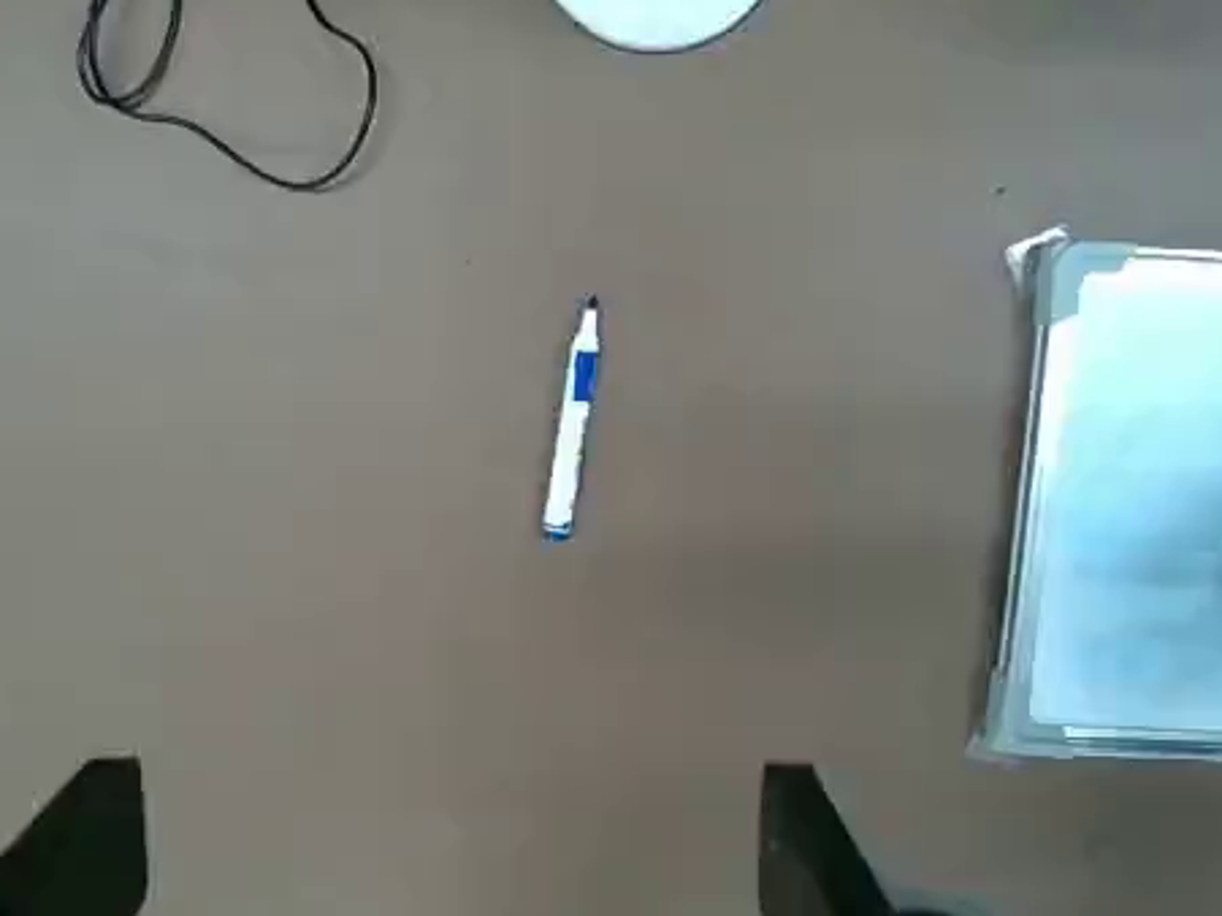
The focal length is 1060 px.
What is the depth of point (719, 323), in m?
0.60
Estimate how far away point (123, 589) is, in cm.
61.3
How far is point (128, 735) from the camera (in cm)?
62.2
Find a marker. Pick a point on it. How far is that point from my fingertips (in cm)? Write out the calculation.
Where the fingertips would meet: at (458, 779), depth ≈ 15.6 cm
Marker: at (583, 348), depth ≈ 59.1 cm
Forward = object depth - fingertip depth = 59.1 - 15.6 = 43.5 cm
Right of the fingertips ≈ 4.7 cm
Down from the fingertips ≈ -10.1 cm
Distance = √(forward² + right² + down²) = √(43.5² + 4.7² + (-10.1)²) = 44.9 cm
